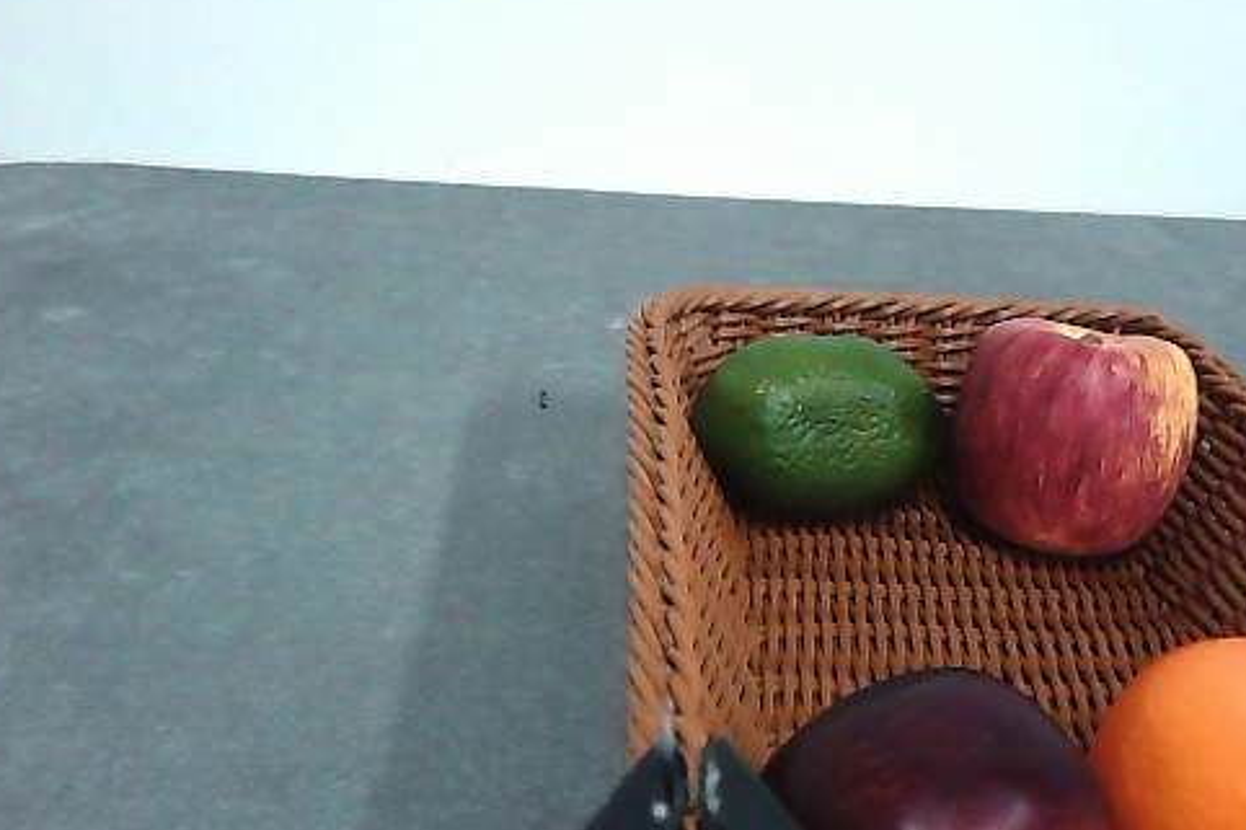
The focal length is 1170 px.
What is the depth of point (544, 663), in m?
0.34
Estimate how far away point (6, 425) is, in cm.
43.0
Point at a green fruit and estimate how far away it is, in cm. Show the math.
Pixel: (813, 422)
Opposite edges: (816, 337), (816, 515)
Size in pixels = 515 − 337 = 178 px
Physical size ≈ 5.6 cm
Distance = focal length × physical size ÷ size in pixels = 1170 × 5.6 ÷ 178 = 36.8 cm
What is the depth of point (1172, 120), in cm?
71.9
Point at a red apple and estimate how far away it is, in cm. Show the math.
Pixel: (1071, 415)
Opposite edges: (954, 420), (1191, 459)
Size in pixels = √((1191 − 954)² + (459 − 420)²) = 240 px
Physical size ≈ 6.9 cm
Distance = focal length × physical size ÷ size in pixels = 1170 × 6.9 ÷ 240 = 33.6 cm
